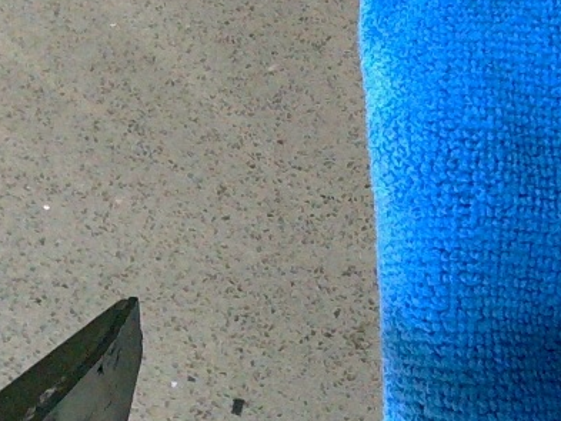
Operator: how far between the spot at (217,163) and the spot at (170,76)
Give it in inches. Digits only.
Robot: 2.4
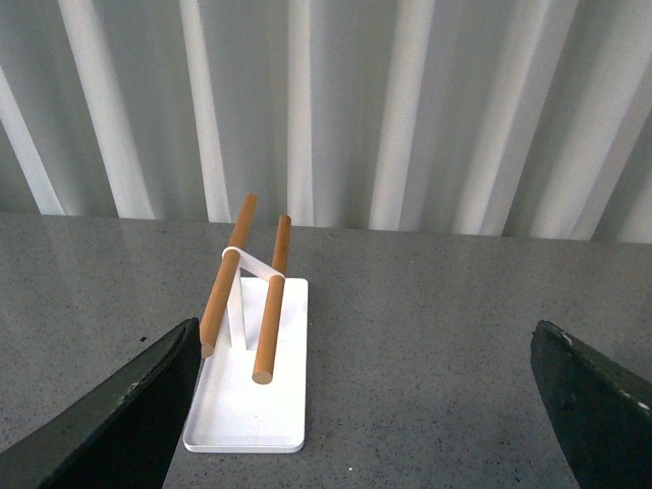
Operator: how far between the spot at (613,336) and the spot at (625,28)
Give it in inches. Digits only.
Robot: 15.9
